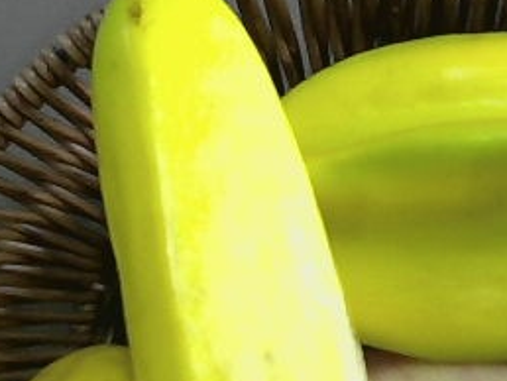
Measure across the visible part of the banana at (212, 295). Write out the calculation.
True size: about 3.8 cm
Opposite edges: (123, 308), (336, 279)
Size in the image = sqrt((336 - 123)^2 + (308 - 279)^2) = 215 px
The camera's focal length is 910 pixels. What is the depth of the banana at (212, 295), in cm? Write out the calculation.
Depth = focal length * true size / size in the image = 910 * 3.8 / 215 = 16.1 cm
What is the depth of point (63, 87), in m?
0.222
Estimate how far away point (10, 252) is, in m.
0.231
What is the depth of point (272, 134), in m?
0.166
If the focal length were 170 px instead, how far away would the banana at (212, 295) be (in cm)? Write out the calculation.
Depth = focal length * true size / size in the image = 170 * 3.8 / 215 = 3.0 cm
